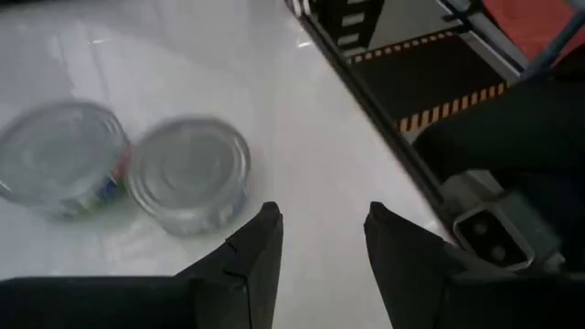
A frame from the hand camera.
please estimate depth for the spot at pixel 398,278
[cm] Roughly 7.8 centimeters from the viewpoint.
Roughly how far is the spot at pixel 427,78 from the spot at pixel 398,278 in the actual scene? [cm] Approximately 164.3 centimeters.
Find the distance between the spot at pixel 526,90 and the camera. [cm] Close to 30.0 centimeters.
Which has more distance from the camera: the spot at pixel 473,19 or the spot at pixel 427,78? That's the spot at pixel 473,19.
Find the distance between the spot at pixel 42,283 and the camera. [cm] Approximately 3.5 centimeters.
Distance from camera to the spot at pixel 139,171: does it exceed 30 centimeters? nope
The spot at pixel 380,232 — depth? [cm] The depth is 8.9 centimeters.
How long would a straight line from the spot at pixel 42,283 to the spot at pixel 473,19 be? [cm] I get 231.8 centimeters.
